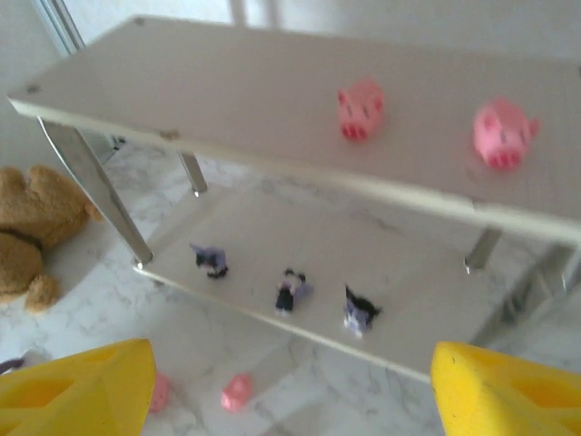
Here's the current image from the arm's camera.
In three-dimensional space, how far apart are the shelf leg at (71,147) and the purple figurine at (211,258) in mm? Return JSON.
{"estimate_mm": 206}
Would the small pink pig toy at (361,100) make it through a 61 mm-wide passage? Return JSON.
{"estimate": true}
Distance from the brown teddy bear at (45,208) to the small pink pig toy at (361,100) in mm? Return JSON.
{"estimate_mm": 583}
